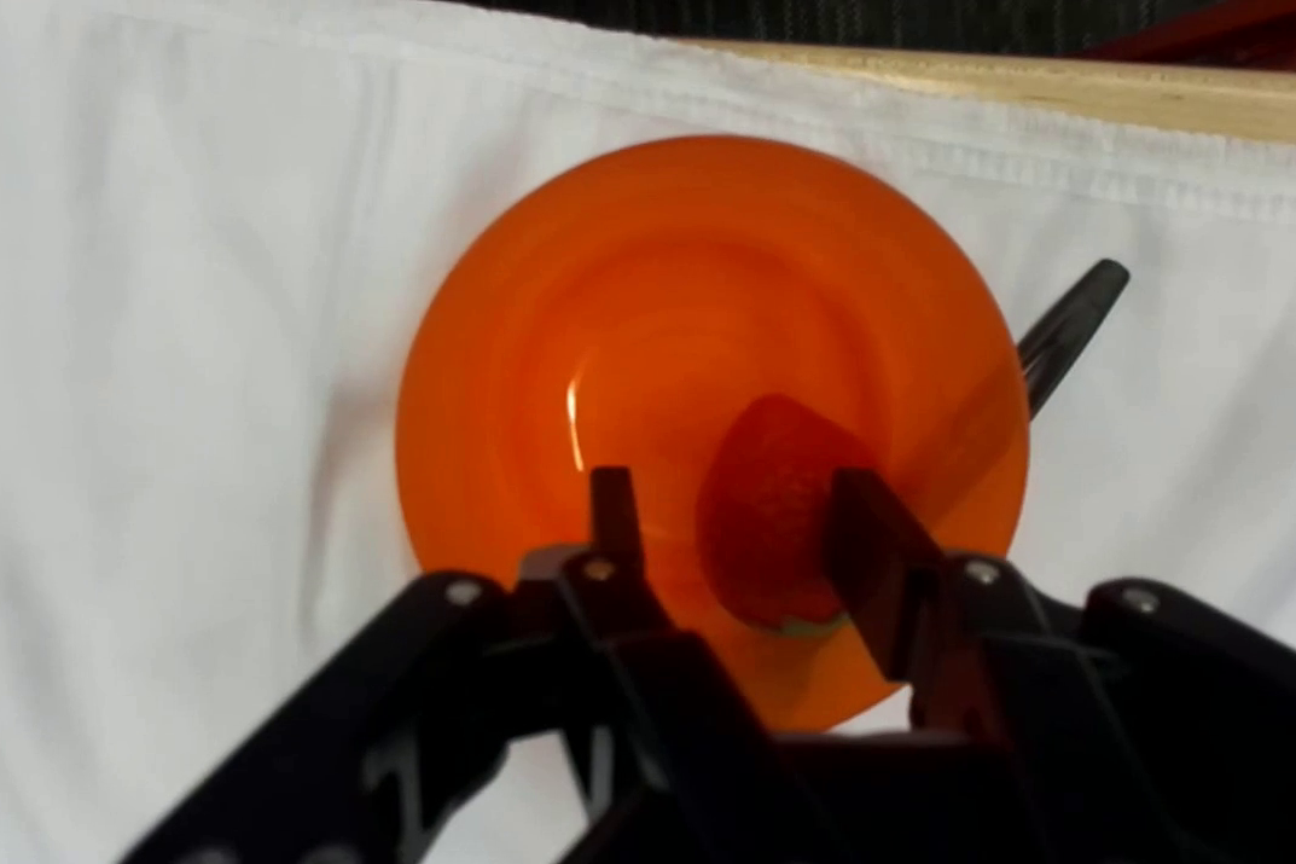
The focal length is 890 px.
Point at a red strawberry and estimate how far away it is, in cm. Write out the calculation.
Pixel: (768, 508)
Edge pixels: (755, 627), (800, 403)
Apparent span = sqrt((800 - 755)**2 + (627 - 403)**2) = 228 px
Physical span ~ 4.6 cm
Depth = focal length * physical span / apparent span = 890 * 4.6 / 228 = 18.0 cm
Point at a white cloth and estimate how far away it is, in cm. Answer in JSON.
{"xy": [146, 361], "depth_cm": 22.0}
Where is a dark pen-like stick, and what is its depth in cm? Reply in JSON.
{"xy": [1069, 319], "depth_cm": 20.2}
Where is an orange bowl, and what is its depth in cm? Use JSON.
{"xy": [679, 303], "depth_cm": 18.2}
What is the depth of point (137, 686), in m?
0.237
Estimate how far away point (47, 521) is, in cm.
23.0
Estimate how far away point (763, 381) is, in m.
0.185
